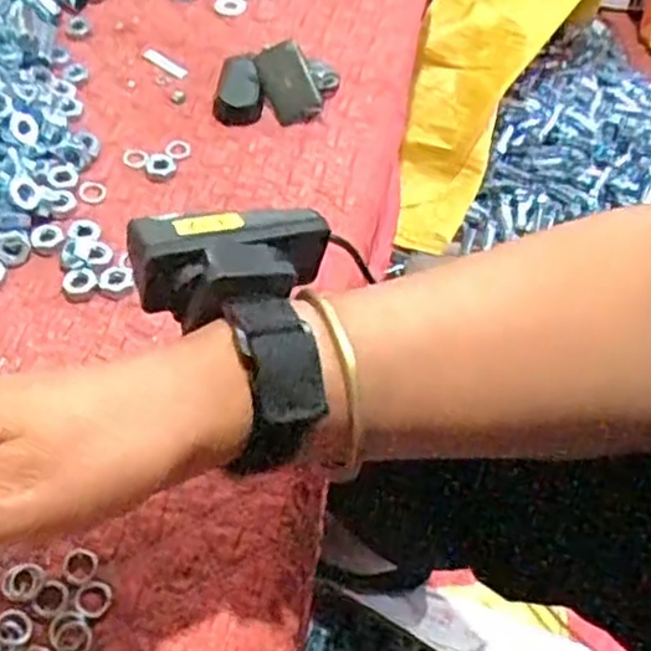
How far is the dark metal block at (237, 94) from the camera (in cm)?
49.4
